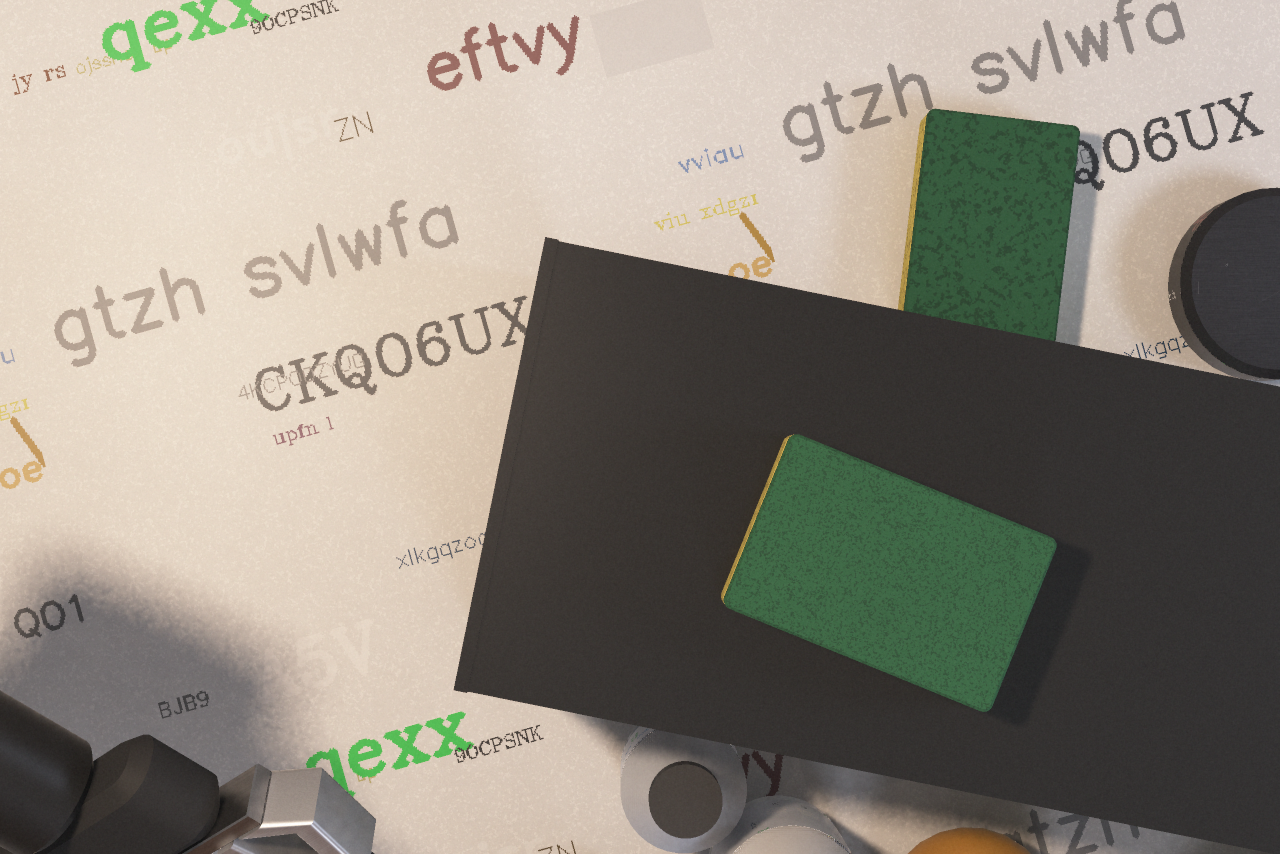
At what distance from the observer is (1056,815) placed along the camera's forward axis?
118.7 cm

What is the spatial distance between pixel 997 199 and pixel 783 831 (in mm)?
297

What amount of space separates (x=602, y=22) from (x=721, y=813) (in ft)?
1.197

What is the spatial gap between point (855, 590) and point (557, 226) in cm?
32.0

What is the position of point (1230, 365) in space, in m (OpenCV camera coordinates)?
(0.262, -0.027, 1.159)

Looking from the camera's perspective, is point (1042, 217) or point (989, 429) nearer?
point (989, 429)

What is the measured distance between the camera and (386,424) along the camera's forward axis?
118.8 centimetres

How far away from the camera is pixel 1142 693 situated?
963 millimetres

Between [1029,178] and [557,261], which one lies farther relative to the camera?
[1029,178]

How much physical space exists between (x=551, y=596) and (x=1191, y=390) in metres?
0.248

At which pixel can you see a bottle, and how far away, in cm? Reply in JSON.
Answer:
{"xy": [681, 789], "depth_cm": 106.0}

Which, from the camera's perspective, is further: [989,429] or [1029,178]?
[1029,178]

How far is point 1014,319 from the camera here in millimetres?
1157

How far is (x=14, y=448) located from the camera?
1.187 meters

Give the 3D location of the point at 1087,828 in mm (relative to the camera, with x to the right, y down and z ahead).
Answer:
(203, 182, 1187)

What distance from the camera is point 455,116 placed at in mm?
1190

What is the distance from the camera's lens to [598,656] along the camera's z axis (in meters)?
0.962

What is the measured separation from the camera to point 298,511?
118.7cm
